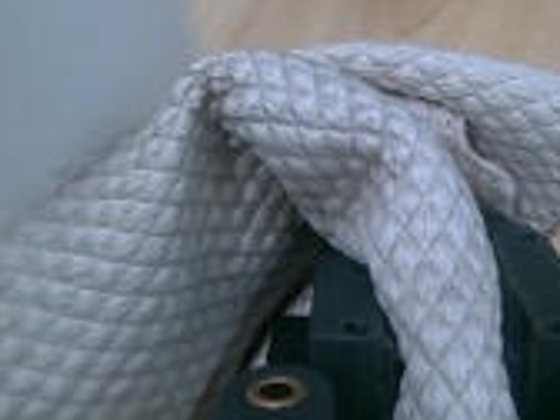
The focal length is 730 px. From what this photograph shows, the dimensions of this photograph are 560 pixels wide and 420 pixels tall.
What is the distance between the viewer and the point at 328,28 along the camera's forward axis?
8.04 inches

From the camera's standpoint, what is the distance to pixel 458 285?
0.080m

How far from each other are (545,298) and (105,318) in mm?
55

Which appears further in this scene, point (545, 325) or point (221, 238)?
point (221, 238)

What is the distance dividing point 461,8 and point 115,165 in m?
0.140

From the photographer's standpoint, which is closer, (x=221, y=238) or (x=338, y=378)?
(x=338, y=378)

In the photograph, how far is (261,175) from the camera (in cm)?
9.9

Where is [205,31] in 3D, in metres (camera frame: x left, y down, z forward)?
(0.020, -0.050, 0.207)

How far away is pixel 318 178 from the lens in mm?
90

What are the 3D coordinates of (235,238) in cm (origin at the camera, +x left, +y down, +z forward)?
(0.6, 0.4, 10.1)

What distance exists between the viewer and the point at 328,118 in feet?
0.287

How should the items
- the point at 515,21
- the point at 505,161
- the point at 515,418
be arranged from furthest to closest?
the point at 515,21 → the point at 505,161 → the point at 515,418

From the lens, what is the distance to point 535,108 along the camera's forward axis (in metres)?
0.092

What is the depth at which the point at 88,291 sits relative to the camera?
0.314 ft

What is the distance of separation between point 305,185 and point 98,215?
0.087 feet

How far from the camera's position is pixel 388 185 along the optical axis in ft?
0.286

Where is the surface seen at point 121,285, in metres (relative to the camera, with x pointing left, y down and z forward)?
(0.020, 0.010, 0.096)

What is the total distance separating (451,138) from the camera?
0.094 metres

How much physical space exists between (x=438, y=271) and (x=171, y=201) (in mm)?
36

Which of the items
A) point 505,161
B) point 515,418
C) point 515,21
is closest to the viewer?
point 515,418

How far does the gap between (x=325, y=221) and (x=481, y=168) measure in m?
0.023

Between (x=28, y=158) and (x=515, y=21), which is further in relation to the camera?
(x=515, y=21)
